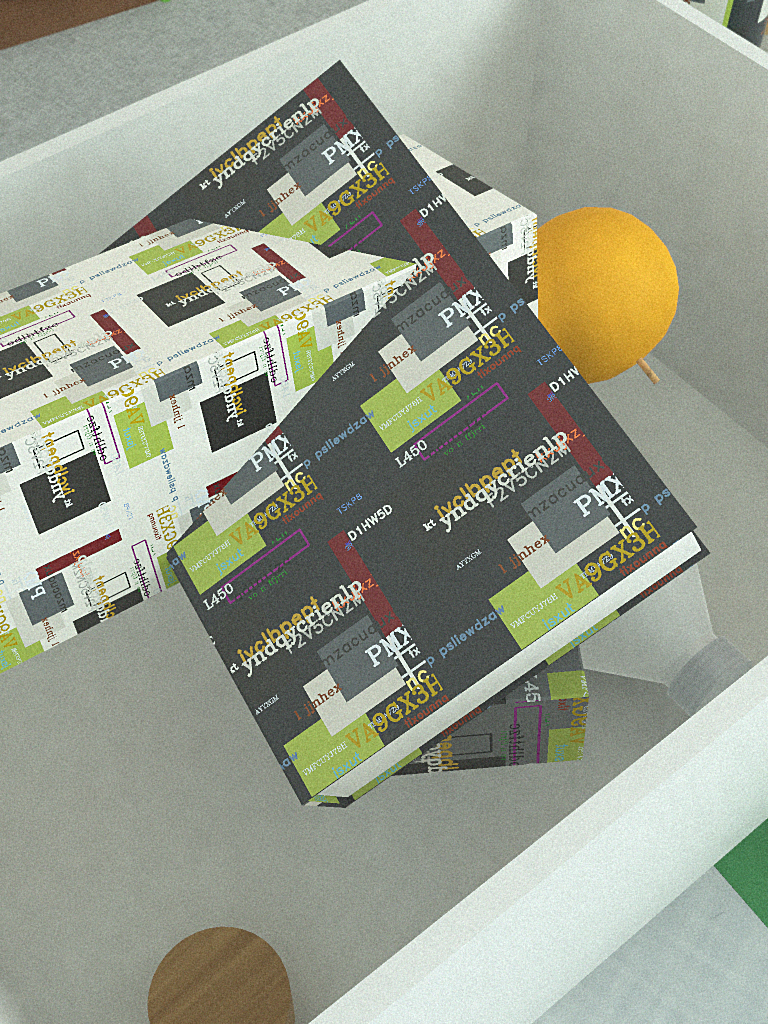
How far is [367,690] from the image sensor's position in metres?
0.339

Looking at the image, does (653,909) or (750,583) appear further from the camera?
(750,583)

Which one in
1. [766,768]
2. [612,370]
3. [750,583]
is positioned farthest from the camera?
[750,583]

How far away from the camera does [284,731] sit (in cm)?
34.5

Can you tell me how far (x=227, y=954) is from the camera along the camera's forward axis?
0.409m

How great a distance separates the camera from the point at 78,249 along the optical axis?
468 mm

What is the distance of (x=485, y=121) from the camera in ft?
1.878

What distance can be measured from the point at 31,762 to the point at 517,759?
0.198 m

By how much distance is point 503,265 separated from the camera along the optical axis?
0.384 meters

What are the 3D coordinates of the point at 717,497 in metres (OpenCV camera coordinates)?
(0.147, -0.006, 0.557)

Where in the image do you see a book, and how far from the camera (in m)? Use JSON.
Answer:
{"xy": [407, 474], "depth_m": 0.350}

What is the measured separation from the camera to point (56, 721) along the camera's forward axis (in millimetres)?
490

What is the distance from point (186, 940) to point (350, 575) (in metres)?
0.148

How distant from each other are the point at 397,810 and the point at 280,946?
6.5cm

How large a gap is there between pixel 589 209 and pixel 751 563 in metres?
0.185

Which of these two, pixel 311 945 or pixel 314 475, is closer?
pixel 314 475

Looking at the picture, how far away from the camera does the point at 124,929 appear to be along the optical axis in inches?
17.44

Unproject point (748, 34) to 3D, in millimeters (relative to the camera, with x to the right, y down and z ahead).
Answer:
(185, -243, 640)
